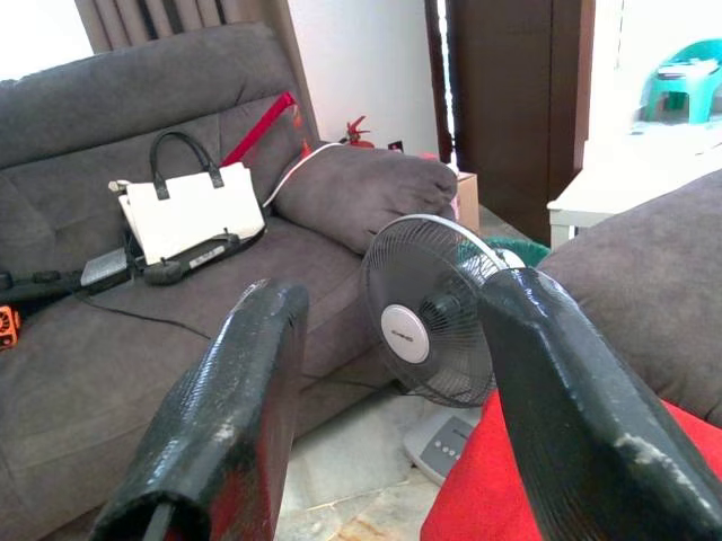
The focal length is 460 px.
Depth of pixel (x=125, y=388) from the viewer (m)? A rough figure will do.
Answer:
0.75 m.
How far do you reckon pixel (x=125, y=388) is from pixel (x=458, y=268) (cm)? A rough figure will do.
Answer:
58 cm.
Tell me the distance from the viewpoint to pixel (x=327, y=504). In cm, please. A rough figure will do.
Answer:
93 cm.
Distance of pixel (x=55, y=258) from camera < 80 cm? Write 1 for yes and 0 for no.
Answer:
0
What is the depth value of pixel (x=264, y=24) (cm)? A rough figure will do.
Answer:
130 cm.
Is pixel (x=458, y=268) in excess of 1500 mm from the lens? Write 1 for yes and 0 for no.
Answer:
0
